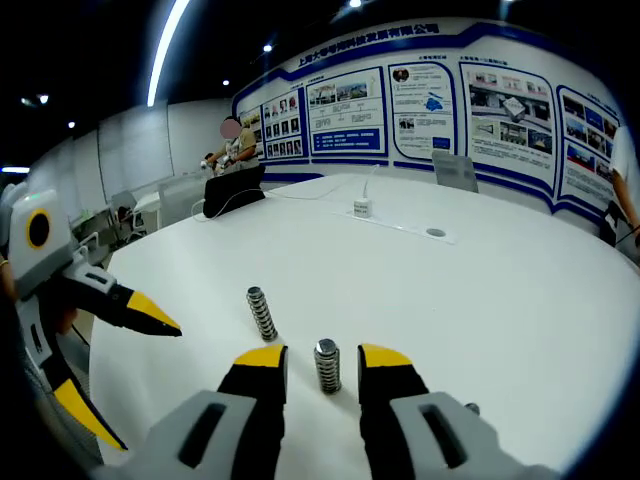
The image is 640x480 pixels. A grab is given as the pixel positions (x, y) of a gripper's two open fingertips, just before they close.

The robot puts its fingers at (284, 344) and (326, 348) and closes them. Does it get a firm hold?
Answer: No

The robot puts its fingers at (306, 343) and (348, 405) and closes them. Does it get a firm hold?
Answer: Yes

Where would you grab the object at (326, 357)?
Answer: [[304, 370], [351, 370]]

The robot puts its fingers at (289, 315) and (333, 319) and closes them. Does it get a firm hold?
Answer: No

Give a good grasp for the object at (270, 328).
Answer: [[251, 337], [270, 299]]

